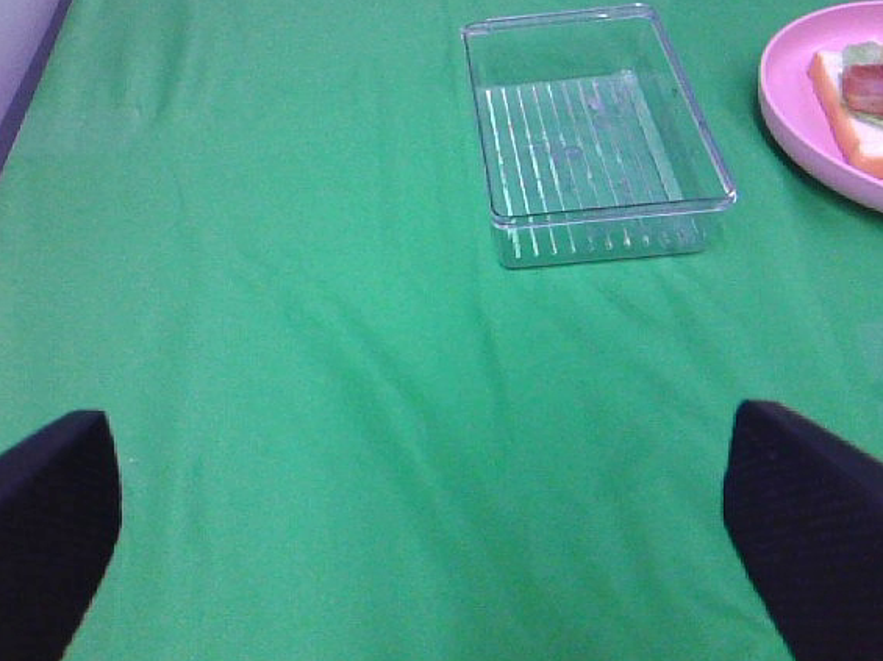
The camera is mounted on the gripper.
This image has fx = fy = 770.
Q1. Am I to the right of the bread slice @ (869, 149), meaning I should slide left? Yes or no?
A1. No.

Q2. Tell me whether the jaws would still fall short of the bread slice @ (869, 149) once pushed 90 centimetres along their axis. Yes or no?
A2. No.

